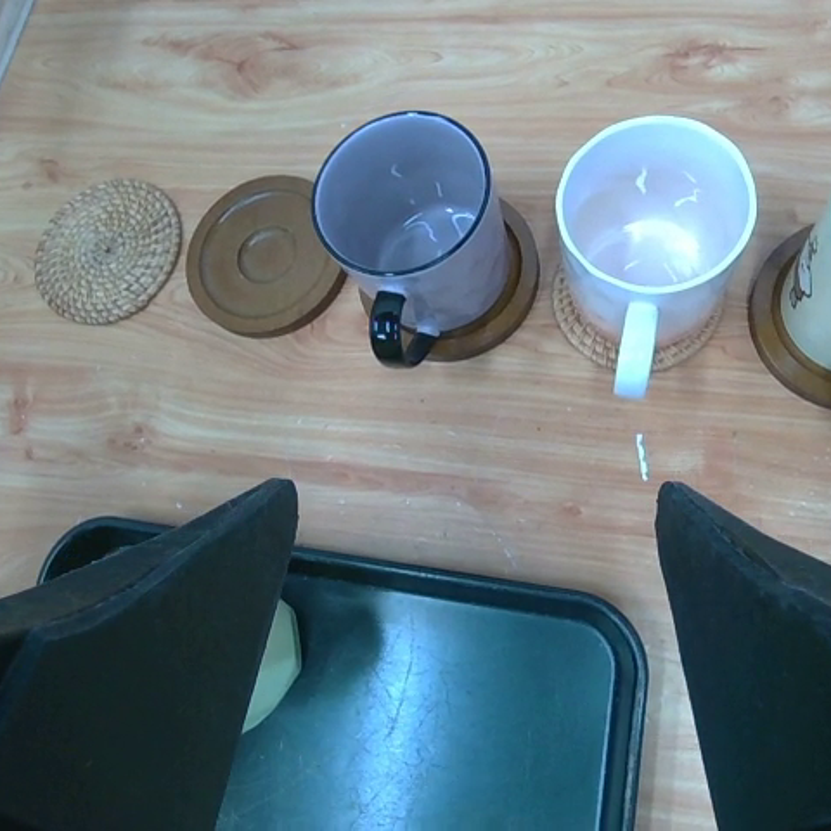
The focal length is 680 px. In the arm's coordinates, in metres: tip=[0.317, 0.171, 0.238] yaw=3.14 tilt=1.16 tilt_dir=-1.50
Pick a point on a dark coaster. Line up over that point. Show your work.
Dark coaster: at (466, 341)
Where the gripper would land: (556, 564)
Offset right in the image ≈ -0.047 m
Offset up in the image ≈ 0.125 m
Image right, in the arm's axes = (cos(yaw), sin(yaw)) = (cos(3.14), sin(3.14)) = (-1.000, 0.002)
Image up, in the arm's axes = (-sin(yaw), cos(yaw)) = (-0.002, -1.000)
Move = offset right × image right + offset up × image up = -0.047 × (-1.000, 0.002) + 0.125 × (-0.002, -1.000) = (0.047, -0.125) m
Goal = tip + move = (0.317, 0.171) + (0.047, -0.125) = (0.364, 0.046) m
Length of the move = √(0.047² + (-0.125)²) = 0.134 m
Already lined up (within 0.02 m)? 0.134 ≥ 0.02, so no
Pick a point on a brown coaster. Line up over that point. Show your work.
Brown coaster: at (262, 276)
Where the gripper would land: (556, 564)
Offset right in the image ≈ -0.181 m
Offset up in the image ≈ 0.180 m
Image right, in the arm's axes = (cos(yaw), sin(yaw)) = (cos(3.14), sin(3.14)) = (-1.000, 0.002)
Image up, in the arm's axes = (-sin(yaw), cos(yaw)) = (-0.002, -1.000)
Move = offset right × image right + offset up × image up = -0.181 × (-1.000, 0.002) + 0.180 × (-0.002, -1.000) = (0.181, -0.180) m
Goal = tip + move = (0.317, 0.171) + (0.181, -0.180) = (0.498, -0.009) m
Length of the move = √(0.181² + (-0.180)²) = 0.255 m
Already lined up (within 0.02 m)? 0.255 ≥ 0.02, so no
